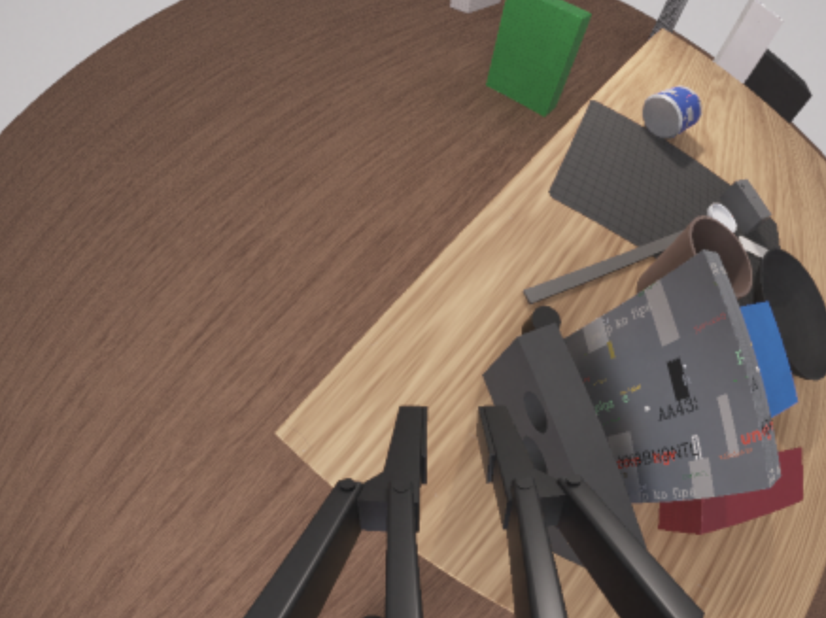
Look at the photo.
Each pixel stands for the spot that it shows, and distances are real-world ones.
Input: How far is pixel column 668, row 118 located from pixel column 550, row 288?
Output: 37 centimeters
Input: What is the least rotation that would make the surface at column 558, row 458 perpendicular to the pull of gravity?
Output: 89°
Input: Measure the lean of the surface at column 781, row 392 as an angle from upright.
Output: 90°
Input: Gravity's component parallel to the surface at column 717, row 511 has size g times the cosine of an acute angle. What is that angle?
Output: 90°
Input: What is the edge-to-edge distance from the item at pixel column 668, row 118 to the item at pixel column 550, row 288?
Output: 17 centimeters
